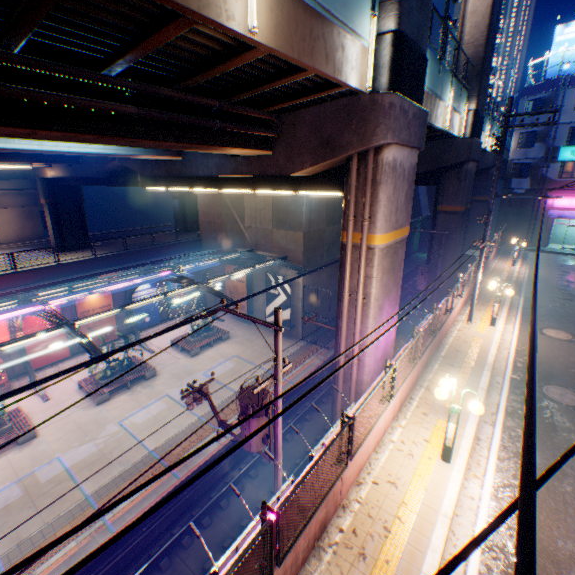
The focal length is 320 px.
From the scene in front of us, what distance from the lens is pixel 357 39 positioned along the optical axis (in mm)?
8392

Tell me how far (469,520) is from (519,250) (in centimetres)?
3272

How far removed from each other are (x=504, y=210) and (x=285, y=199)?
27.4 meters

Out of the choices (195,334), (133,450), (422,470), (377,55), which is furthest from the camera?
(195,334)

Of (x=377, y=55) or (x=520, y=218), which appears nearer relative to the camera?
(x=377, y=55)

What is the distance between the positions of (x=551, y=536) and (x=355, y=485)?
13.1 feet

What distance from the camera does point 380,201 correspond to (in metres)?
10.4

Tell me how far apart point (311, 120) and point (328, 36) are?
3027 millimetres

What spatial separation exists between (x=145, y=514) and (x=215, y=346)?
24444mm

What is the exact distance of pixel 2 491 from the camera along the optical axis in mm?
13759

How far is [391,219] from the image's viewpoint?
1102 centimetres

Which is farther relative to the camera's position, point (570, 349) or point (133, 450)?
point (133, 450)

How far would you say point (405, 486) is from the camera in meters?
7.79

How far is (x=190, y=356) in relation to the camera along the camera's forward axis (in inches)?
956

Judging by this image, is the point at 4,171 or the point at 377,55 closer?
the point at 377,55

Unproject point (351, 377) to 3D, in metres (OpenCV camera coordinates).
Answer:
(2.43, 3.42, 12.49)

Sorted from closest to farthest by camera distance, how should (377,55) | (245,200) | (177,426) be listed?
(377,55) → (177,426) → (245,200)

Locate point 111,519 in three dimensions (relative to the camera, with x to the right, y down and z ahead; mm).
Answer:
(-7025, 9213, 12863)

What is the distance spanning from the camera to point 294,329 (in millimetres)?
27061

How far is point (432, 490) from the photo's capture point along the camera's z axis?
7.72m

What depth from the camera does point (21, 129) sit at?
19.4ft

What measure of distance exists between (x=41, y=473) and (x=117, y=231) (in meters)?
34.6

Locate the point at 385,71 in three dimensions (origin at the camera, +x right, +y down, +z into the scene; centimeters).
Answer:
(283, -626, 913)
